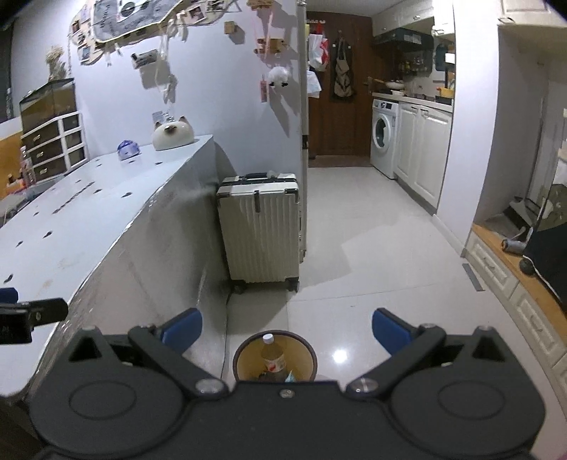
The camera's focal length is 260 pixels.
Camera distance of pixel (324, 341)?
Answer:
approx. 42.4 inches
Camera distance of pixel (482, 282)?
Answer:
approx. 49.9 inches
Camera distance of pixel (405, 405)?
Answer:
approx. 1.8 inches
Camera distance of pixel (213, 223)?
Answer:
approx. 42.1 inches
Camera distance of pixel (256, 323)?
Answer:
approx. 46.0 inches
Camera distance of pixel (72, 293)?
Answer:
approx. 10.1 inches
